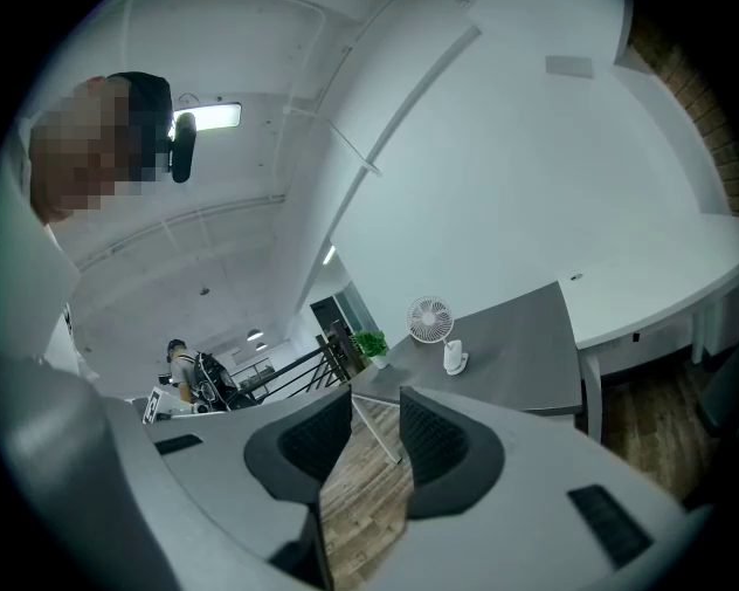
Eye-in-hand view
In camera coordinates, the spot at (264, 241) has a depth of 349 cm.
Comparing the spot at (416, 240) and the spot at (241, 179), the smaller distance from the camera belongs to the spot at (416, 240).
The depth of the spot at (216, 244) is 265 cm.
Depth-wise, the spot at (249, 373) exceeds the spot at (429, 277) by 345 cm.
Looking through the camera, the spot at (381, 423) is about 160 cm away.
